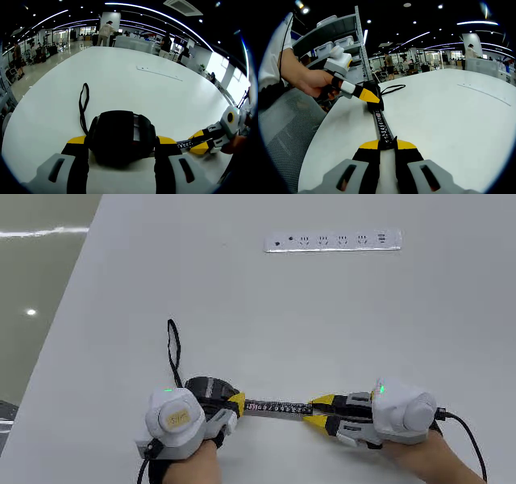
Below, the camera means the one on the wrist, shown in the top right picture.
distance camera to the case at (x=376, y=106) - 21.7 cm
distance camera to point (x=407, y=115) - 18.9 cm
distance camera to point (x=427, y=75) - 57.7 cm
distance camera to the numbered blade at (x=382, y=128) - 14.5 cm
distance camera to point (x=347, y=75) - 106.4 cm
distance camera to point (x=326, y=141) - 14.7 cm
